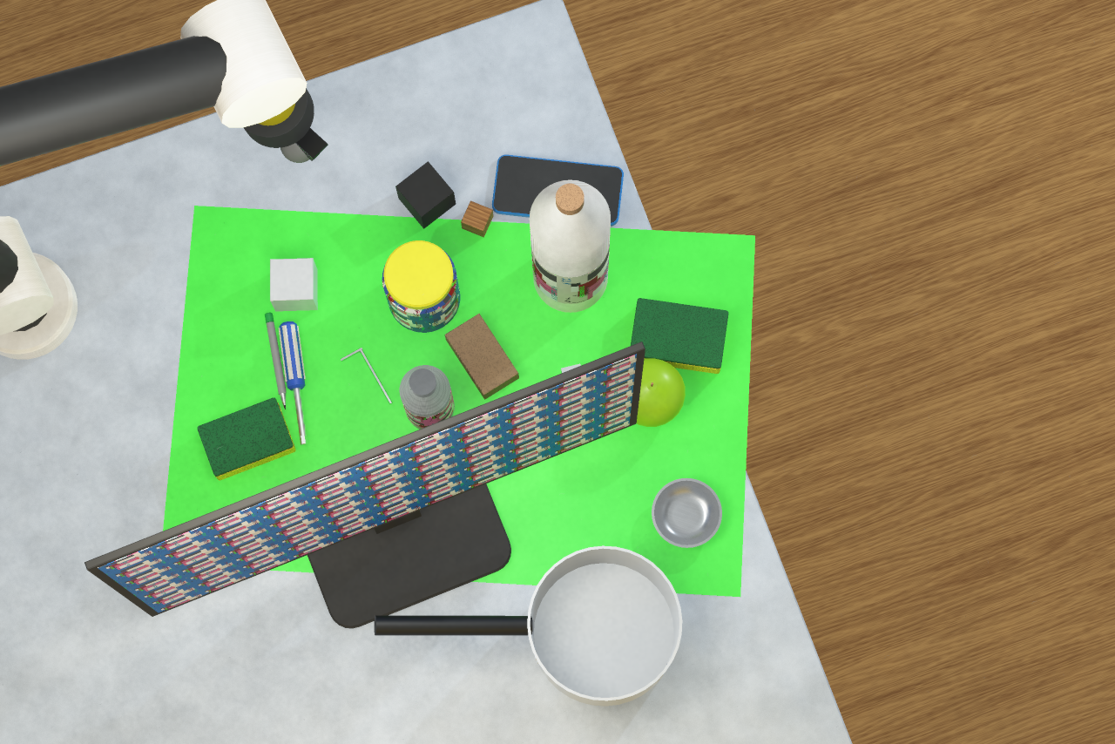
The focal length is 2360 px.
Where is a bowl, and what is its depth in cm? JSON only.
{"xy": [686, 512], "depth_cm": 270.1}
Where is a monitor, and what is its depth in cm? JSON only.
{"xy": [387, 505], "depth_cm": 250.8}
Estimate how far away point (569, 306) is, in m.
2.731
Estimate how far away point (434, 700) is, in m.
2.659
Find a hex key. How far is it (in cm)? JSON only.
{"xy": [371, 369], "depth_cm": 274.2}
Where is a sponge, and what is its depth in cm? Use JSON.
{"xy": [246, 438], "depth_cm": 269.6}
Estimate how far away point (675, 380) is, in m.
2.676
